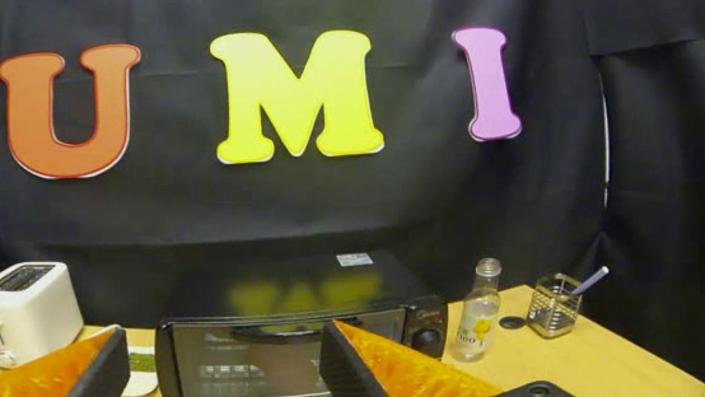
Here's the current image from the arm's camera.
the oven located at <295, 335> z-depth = 40.6 cm
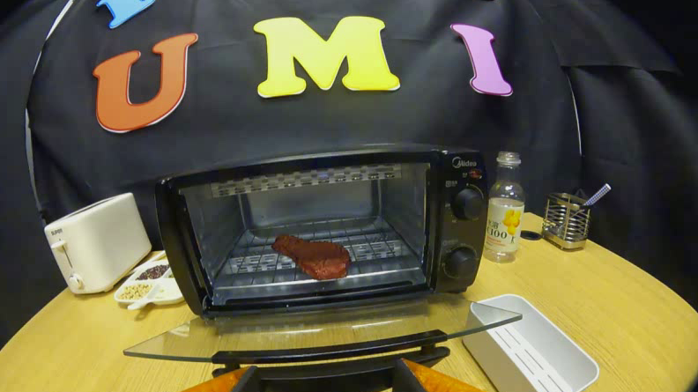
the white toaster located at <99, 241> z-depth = 33.2 cm
